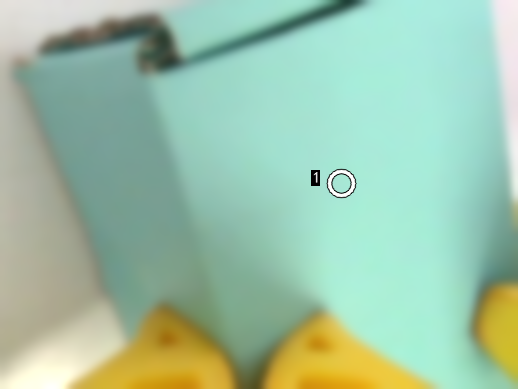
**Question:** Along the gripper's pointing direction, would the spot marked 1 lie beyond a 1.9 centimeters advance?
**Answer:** no

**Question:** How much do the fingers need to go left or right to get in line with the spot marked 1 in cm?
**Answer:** right by 1.6 centimeters

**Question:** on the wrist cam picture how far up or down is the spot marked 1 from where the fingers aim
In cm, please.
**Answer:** up by 3.0 centimeters

